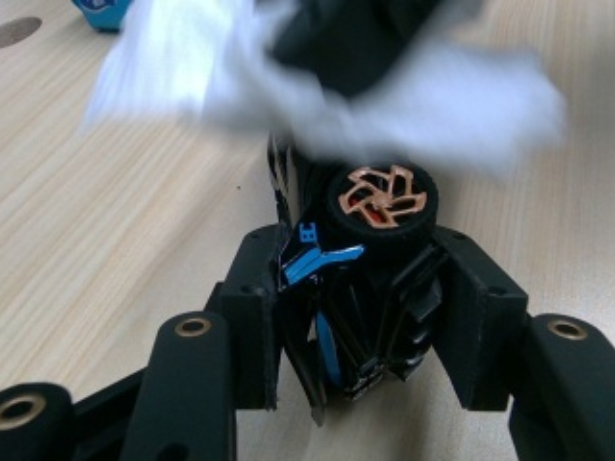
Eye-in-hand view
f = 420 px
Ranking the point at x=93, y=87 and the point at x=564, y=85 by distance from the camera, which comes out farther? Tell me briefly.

The point at x=93, y=87 is further away.

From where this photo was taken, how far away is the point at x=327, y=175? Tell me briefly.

8.3 cm or so.

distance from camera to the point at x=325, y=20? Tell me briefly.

About 7.1 cm.

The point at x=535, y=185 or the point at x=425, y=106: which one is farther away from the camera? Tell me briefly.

It would be the point at x=535, y=185.

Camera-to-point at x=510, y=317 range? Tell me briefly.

I'd say 6.9 cm.

